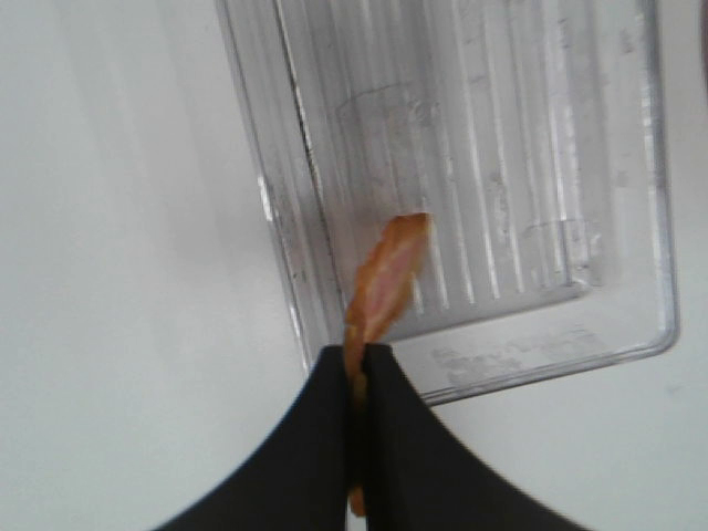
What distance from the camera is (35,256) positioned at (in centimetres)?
22.1

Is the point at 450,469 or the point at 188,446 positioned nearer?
the point at 450,469

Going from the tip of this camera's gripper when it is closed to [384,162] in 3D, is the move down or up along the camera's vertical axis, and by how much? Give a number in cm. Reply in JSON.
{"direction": "up", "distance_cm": 6.4}

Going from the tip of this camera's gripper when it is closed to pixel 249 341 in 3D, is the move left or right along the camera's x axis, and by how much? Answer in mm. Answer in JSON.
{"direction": "left", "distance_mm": 44}

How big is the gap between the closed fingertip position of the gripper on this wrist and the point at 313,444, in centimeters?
4.2

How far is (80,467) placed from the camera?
238 millimetres

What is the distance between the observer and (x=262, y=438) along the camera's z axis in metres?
0.242

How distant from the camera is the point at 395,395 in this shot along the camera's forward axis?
0.094 metres

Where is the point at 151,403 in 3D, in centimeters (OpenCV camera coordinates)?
(-8.6, 6.9, 23.6)

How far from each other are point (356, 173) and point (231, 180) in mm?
51

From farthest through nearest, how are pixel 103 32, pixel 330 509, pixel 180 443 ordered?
pixel 180 443 > pixel 103 32 > pixel 330 509

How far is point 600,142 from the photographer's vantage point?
22.7 centimetres

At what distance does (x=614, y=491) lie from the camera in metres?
0.258

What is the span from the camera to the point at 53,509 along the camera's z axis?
240 millimetres

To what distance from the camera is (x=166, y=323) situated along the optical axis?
0.230 m

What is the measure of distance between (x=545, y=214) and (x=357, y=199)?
0.264ft

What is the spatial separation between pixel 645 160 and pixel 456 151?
0.081m

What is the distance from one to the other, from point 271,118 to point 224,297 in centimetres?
7.6

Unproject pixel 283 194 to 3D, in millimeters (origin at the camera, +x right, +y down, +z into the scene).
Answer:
(-28, -19, 223)

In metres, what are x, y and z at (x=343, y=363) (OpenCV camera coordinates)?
(-0.002, 0.024, 0.106)

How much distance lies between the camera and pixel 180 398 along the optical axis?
236mm

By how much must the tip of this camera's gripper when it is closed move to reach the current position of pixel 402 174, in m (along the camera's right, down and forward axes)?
(0.021, -0.059, 0.104)

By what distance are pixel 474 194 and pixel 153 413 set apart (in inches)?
6.53

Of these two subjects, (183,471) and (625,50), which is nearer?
(625,50)

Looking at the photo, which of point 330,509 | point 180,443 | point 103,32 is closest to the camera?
point 330,509

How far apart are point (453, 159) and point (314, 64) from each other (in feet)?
0.221

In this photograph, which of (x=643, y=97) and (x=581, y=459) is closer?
(x=643, y=97)
